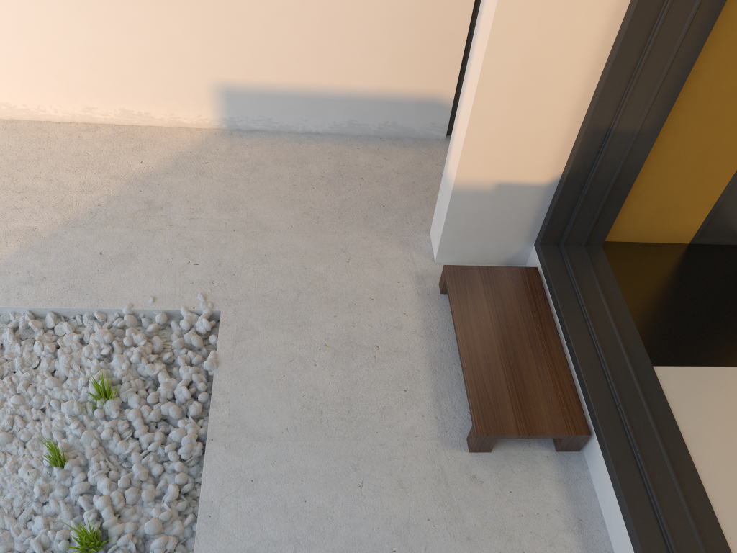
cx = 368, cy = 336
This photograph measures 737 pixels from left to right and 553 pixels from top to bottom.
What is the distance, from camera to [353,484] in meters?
1.82

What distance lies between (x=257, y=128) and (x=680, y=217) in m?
1.80

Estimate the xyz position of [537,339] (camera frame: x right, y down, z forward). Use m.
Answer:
(0.56, 0.01, 2.10)

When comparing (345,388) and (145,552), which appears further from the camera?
(345,388)

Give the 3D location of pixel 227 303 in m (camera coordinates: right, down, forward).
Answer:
(-0.49, -0.11, 2.21)

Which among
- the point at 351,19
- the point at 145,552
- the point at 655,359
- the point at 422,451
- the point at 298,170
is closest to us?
the point at 145,552

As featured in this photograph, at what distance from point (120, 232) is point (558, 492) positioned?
1.78 m

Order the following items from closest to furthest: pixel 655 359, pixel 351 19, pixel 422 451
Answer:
pixel 422 451 → pixel 655 359 → pixel 351 19

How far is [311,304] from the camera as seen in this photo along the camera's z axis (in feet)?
7.35

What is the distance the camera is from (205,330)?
2.13 metres

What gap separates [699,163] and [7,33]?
2610 millimetres

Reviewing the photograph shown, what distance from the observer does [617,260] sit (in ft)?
7.66

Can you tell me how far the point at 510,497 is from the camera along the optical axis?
1838 mm

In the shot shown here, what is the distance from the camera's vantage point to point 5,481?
1.75 m

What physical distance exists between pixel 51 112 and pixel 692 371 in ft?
8.95

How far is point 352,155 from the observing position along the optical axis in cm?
282

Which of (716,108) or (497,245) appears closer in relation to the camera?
(716,108)

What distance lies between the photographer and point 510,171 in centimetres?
212

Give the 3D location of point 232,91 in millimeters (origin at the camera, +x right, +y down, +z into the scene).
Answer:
(-583, -1046, 2717)

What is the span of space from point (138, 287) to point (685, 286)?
194 cm

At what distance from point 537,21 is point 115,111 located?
186 centimetres

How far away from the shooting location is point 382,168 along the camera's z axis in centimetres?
278

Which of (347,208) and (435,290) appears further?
(347,208)
